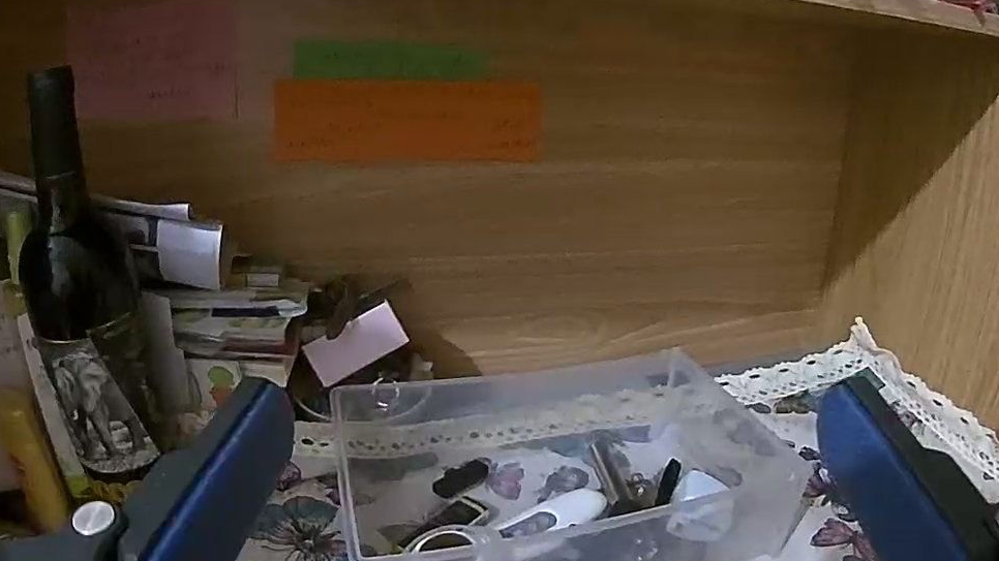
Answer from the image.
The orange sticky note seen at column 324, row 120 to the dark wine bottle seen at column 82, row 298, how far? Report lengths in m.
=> 0.235
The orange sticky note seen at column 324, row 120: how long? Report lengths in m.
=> 0.207
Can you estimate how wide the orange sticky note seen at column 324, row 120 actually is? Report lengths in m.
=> 0.061
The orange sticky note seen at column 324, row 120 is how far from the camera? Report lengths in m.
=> 0.451
